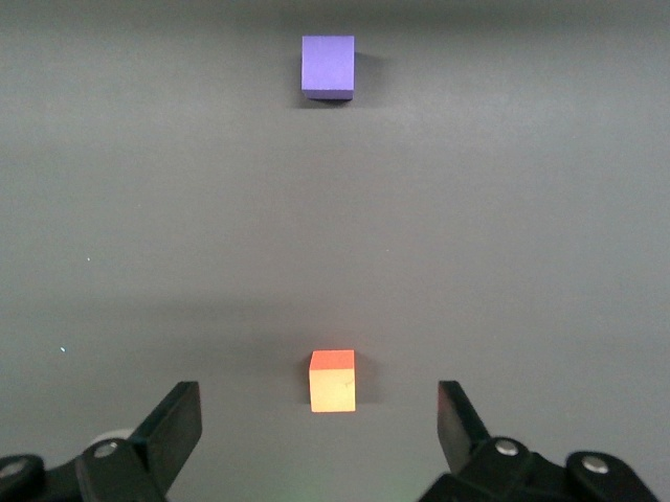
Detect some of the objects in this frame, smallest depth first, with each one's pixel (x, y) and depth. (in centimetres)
1. purple cube: [328, 64]; 47.6 cm
2. orange cube: [331, 372]; 54.8 cm

